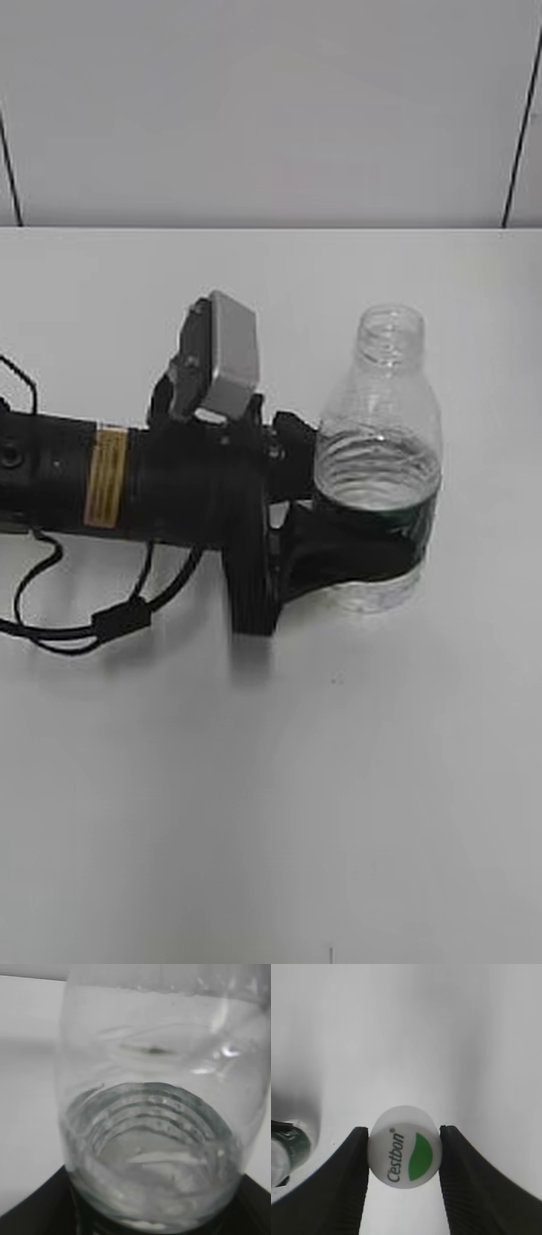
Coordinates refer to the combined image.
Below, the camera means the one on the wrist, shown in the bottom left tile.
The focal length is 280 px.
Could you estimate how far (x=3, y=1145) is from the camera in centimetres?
18.0

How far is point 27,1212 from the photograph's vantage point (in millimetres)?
77

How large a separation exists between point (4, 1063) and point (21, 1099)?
0.230 feet

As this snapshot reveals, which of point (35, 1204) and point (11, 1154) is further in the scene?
point (11, 1154)

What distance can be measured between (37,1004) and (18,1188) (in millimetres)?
343

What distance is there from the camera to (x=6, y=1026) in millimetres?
349

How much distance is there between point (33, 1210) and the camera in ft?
0.26

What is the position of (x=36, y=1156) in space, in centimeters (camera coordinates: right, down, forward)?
(-6.1, 3.5, 17.4)

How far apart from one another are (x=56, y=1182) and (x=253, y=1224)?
2.35 inches

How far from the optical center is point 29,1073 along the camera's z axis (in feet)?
0.84

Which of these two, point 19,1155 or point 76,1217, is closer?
point 76,1217

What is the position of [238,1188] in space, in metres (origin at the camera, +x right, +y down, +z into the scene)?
(0.032, 0.028, 0.087)

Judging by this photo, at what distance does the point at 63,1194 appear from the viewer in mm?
87

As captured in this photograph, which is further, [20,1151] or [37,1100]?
[37,1100]

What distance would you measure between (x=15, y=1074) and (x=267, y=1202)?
9.07 inches

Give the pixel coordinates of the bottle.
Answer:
(165,1105)

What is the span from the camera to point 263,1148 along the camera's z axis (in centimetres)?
19.3

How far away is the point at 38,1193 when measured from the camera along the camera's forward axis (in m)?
0.09
